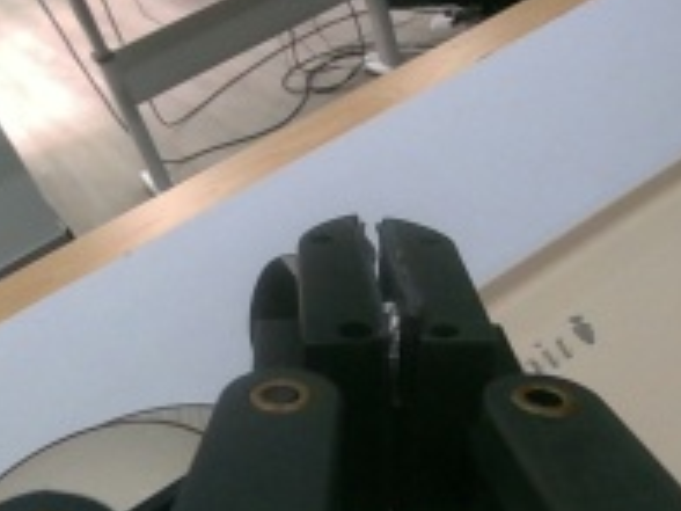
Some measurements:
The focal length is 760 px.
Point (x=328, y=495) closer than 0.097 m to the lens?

Yes

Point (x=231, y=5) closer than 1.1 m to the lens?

No

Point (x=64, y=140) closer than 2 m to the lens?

No

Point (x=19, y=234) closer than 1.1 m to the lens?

No

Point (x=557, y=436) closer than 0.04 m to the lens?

No

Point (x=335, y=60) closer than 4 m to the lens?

Yes

